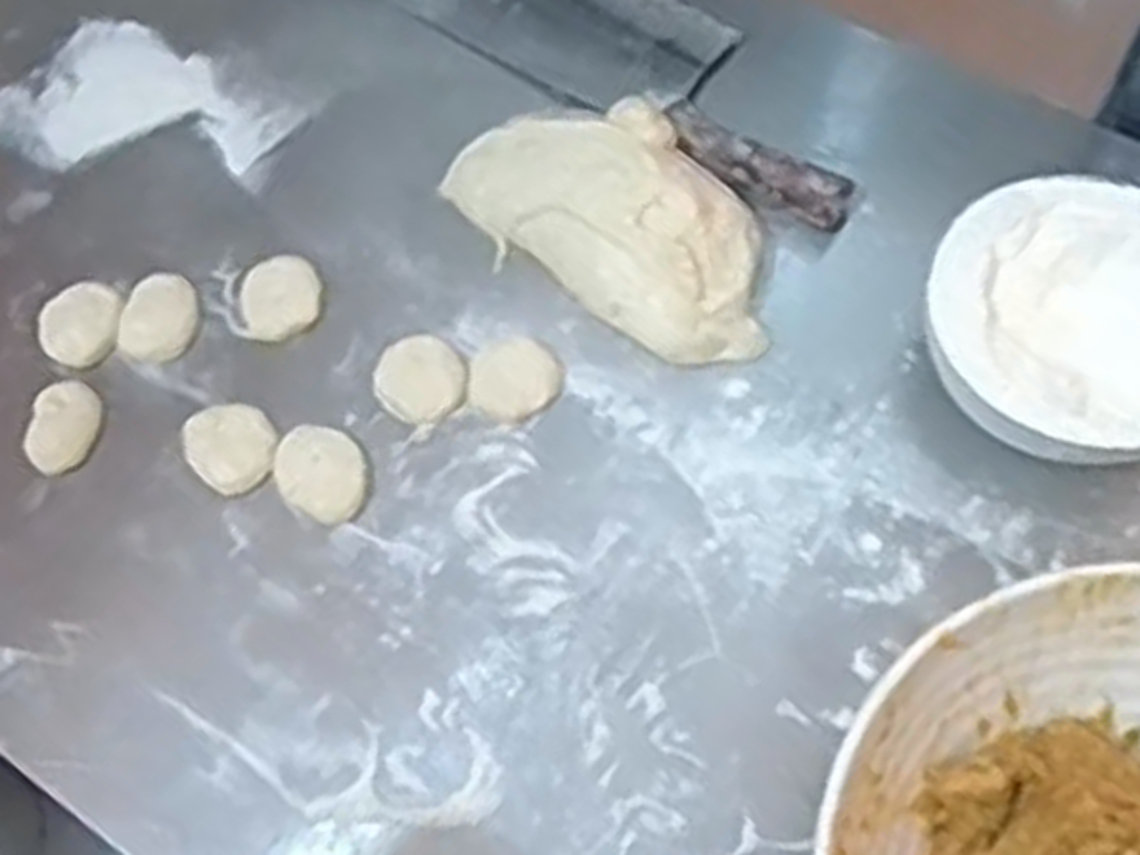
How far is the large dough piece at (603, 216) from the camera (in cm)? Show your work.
Opposite edges: (466, 146), (767, 347)
Actual size ~ 19.0 cm
Apparent size = sqrt((767 - 466)**2 + (347 - 146)**2) = 362 px
Focal length ~ 1380 px
Distance = focal length * actual size / apparent size = 1380 * 19.0 / 362 = 72.4 cm
